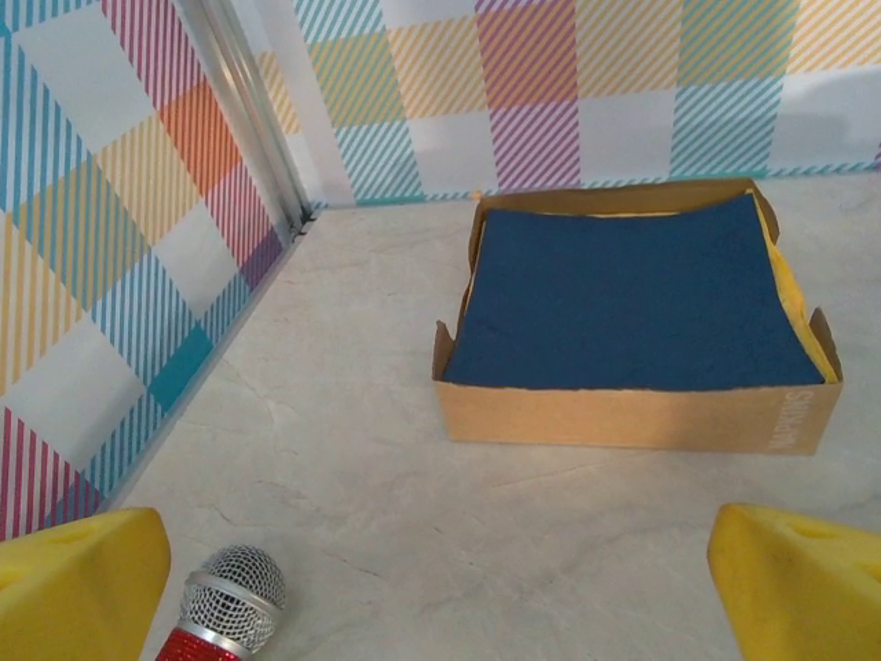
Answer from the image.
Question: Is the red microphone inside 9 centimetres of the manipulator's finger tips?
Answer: No.

